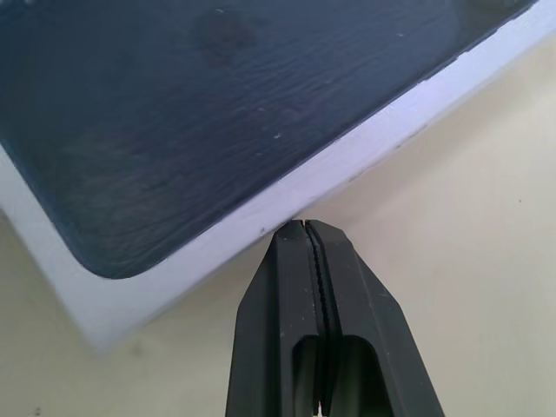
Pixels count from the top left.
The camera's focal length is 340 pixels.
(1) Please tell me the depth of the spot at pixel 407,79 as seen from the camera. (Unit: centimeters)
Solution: 10.3 centimeters
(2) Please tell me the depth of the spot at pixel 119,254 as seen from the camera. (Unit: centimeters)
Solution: 8.8 centimeters
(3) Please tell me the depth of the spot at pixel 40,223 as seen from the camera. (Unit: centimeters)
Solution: 8.2 centimeters
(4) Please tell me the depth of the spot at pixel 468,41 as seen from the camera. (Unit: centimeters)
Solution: 10.9 centimeters
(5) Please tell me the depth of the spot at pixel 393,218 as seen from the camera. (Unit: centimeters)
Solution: 12.3 centimeters
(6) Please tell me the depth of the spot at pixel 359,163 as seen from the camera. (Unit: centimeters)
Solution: 9.1 centimeters
